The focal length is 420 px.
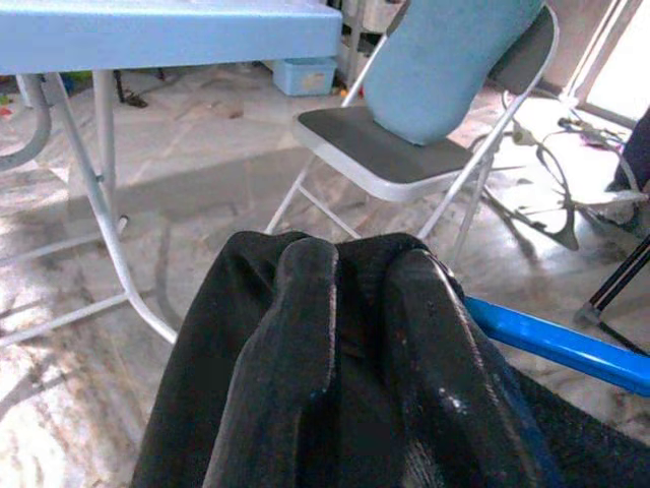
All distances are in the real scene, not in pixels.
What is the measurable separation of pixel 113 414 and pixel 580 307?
1.248m

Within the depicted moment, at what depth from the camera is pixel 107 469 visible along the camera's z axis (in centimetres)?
70.3

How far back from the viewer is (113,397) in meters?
0.795

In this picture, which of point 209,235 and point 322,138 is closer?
point 322,138

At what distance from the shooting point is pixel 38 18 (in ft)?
0.926

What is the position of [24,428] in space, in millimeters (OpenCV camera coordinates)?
(-539, 329, 729)

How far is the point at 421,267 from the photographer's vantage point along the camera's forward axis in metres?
0.085

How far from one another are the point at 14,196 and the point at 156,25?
1123mm

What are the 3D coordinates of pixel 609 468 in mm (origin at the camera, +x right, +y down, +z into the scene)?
(48, 38, 70)

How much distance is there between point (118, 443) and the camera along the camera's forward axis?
73.4 cm

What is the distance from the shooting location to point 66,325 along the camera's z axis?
89.0 centimetres

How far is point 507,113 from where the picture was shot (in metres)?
0.887

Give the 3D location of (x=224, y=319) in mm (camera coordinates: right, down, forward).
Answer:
(-28, 21, 113)

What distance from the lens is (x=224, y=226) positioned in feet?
3.996

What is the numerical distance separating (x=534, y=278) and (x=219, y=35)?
1226 millimetres

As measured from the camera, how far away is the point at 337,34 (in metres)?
0.453

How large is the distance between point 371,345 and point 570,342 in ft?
0.161

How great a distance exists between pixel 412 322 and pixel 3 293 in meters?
1.138

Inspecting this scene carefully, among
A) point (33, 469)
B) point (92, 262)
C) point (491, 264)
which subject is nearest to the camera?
point (33, 469)

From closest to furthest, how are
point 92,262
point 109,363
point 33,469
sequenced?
point 33,469 → point 109,363 → point 92,262

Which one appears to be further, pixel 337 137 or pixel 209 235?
pixel 209 235

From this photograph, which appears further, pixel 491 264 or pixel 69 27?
pixel 491 264
